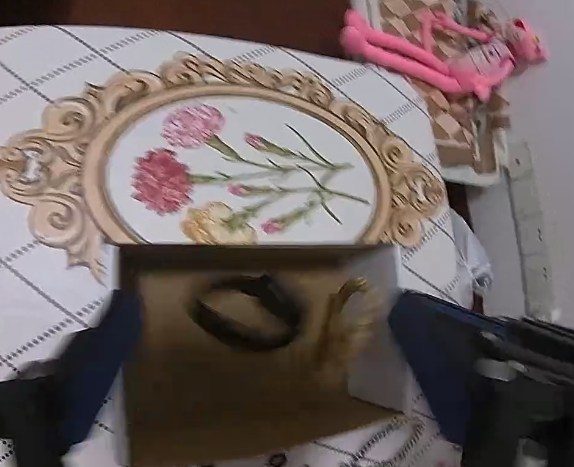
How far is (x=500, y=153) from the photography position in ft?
2.478

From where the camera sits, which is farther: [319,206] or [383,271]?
[319,206]

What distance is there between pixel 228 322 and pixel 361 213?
0.146 meters

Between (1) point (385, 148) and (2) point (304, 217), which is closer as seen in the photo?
(2) point (304, 217)

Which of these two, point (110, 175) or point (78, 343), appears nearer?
point (78, 343)

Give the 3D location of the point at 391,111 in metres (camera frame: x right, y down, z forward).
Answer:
(0.107, -0.121, 0.356)

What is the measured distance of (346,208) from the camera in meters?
0.312

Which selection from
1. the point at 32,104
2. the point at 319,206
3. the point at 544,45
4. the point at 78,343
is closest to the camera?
the point at 78,343

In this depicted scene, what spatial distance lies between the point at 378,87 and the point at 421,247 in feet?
0.544

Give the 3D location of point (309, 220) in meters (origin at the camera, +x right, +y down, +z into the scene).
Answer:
(0.018, -0.010, 0.295)

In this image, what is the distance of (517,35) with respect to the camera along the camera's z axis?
23.63 inches

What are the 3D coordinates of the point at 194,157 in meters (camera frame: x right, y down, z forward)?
(-0.068, -0.055, 0.266)

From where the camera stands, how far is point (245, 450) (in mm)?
181

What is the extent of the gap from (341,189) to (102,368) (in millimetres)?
252

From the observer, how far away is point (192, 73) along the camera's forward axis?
0.905 ft

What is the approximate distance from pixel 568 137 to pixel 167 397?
32.81 inches

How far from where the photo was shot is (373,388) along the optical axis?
25.5 cm

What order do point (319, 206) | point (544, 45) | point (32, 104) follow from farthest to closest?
point (544, 45), point (319, 206), point (32, 104)

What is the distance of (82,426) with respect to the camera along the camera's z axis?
0.249 ft

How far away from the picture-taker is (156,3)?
75.6 cm

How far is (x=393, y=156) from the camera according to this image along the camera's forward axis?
345mm

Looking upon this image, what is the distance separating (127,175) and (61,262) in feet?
0.252

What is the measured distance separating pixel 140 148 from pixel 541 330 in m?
0.277
